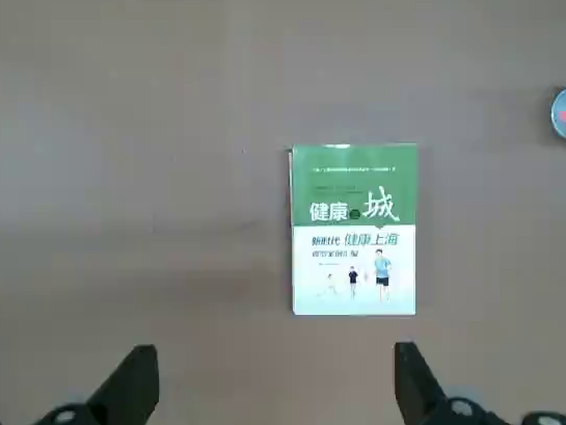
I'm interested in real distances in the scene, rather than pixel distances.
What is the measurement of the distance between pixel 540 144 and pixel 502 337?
302 mm

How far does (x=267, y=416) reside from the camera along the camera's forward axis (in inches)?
24.87

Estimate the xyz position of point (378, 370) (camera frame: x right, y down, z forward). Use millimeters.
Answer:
(149, 245, 621)

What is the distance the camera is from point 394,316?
614 millimetres

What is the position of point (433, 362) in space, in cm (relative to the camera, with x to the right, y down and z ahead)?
(23.5, 23.3, 61.8)

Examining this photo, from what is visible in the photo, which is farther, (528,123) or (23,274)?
(23,274)

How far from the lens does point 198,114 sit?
59.6 cm

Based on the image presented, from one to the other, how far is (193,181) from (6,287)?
0.326 metres

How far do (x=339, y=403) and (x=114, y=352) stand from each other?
35.5 centimetres

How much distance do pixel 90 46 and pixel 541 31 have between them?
0.667 meters

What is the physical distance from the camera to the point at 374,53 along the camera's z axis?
1.909ft

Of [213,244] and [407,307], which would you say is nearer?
[407,307]

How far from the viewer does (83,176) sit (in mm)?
608

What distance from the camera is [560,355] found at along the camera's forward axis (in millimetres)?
613

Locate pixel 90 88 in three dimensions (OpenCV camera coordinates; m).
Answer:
(-0.282, -0.182, 0.597)

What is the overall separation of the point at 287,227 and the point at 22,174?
0.401 m

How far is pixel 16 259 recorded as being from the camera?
0.620 metres

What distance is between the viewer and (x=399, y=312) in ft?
1.874

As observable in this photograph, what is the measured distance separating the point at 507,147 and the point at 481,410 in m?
0.594

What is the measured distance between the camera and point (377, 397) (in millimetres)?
625
